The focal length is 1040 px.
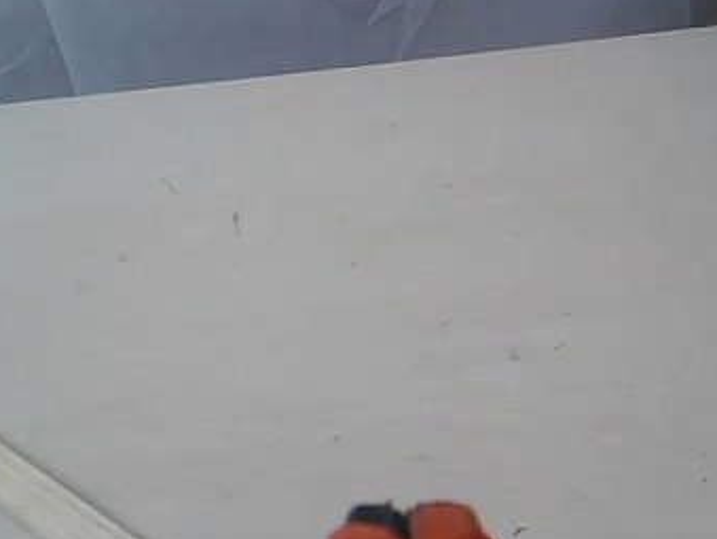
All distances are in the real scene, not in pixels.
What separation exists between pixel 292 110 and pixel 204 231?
13.4cm

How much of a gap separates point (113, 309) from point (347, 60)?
0.376 meters

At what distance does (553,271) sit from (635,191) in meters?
0.078

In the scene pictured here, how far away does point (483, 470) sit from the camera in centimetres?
36.4

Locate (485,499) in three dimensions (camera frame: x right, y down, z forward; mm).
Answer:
(43, 79, 352)

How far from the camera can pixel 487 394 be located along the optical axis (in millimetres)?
397

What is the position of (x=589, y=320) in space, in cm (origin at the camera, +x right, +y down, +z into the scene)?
(9.5, 2.1, 42.6)

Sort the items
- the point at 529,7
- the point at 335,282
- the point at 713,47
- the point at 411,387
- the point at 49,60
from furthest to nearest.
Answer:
the point at 49,60 → the point at 529,7 → the point at 713,47 → the point at 335,282 → the point at 411,387

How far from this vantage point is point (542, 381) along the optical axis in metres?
0.398

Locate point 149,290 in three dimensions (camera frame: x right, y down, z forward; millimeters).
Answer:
(-96, 10, 487)

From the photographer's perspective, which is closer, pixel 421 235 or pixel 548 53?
pixel 421 235

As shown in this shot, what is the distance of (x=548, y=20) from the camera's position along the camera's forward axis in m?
0.762

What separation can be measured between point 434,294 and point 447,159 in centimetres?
12.5

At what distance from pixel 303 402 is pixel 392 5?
43.9cm

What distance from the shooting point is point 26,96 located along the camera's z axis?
0.829 meters

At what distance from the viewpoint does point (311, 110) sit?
24.67 inches

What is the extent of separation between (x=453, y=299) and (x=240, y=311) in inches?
3.72

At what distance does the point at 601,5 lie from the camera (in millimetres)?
751

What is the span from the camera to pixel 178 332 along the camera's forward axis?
45.6cm

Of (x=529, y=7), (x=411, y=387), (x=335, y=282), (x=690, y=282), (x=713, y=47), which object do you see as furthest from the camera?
(x=529, y=7)

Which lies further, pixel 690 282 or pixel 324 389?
pixel 690 282

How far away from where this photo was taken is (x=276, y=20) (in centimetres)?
78.1

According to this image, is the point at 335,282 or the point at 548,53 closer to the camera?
the point at 335,282
